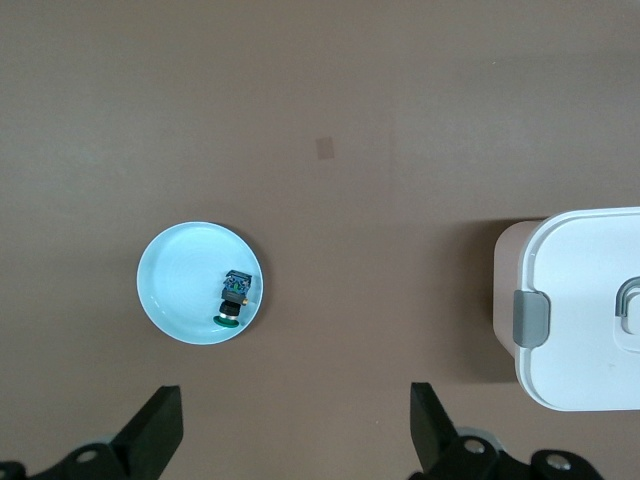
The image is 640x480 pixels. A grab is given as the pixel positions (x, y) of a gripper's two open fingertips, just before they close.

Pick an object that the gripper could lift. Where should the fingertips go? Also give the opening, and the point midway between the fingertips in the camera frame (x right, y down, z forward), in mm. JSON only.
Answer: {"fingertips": [[215, 299], [244, 335]], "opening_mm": 71, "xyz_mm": [-140, 109, 582]}

